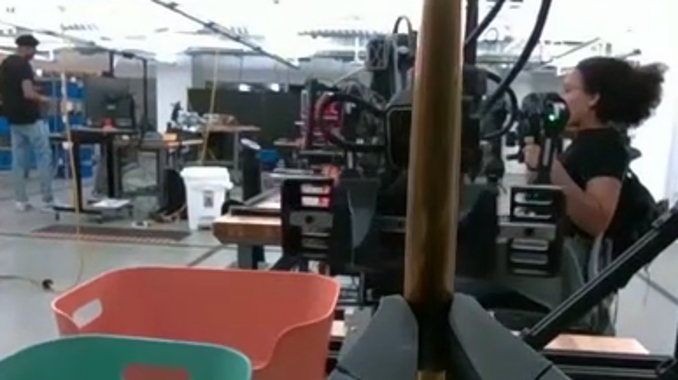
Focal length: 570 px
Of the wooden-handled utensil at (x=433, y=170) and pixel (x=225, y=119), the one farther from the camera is pixel (x=225, y=119).
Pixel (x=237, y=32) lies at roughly 5.37 meters from the camera.
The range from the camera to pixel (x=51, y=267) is 4.08 meters.
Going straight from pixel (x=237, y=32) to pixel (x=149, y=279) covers 4.96 meters.
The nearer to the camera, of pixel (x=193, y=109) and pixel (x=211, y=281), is pixel (x=211, y=281).
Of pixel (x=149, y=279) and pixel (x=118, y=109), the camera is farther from pixel (x=118, y=109).
